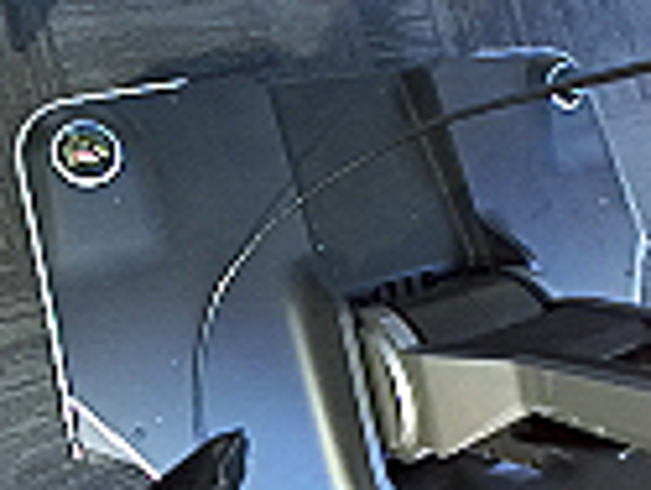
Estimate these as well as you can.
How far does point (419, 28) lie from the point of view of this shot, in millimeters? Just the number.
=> 855
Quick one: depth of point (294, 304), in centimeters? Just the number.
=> 41
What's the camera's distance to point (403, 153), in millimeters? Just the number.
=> 534
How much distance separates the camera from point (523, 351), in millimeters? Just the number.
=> 278
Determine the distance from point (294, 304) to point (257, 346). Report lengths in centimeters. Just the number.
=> 5
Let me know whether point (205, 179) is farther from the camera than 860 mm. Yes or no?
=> No.
